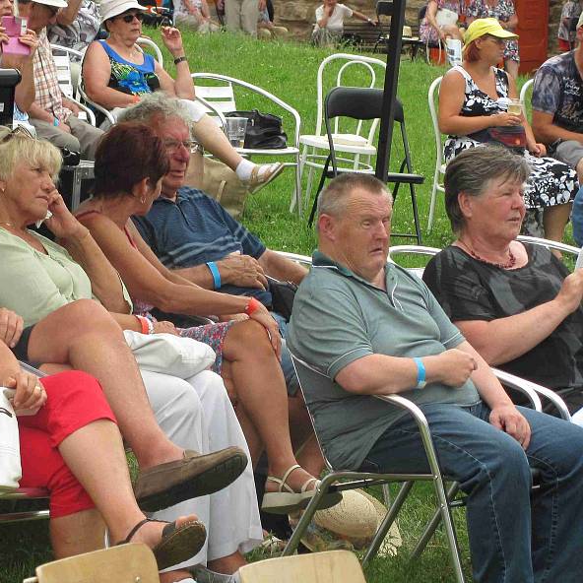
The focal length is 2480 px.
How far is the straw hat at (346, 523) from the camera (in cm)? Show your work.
Endpoints: (301, 538), (401, 546)
Actual span ≈ 33.3 cm
Span in the image = √((401 − 301)² + (546 − 538)²) = 100 px
Distance from the camera = focal length × actual span ÷ span in the image = 2480 × 33.3 ÷ 100 = 825.8 cm
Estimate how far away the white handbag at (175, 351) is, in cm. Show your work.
Endpoints: (125, 339), (215, 359)
Actual span ≈ 28.0 cm
Span in the image = √((215 − 125)² + (359 − 339)²) = 92 px
Distance from the camera = focal length × actual span ÷ span in the image = 2480 × 28.0 ÷ 92 = 754.8 cm
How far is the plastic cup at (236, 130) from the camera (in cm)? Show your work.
Endpoints: (236, 116), (236, 147)
Actual span ≈ 20.4 cm
Span in the image = 147 − 116 = 31 px
Distance from the camera = focal length × actual span ÷ span in the image = 2480 × 20.4 ÷ 31 = 1632.0 cm
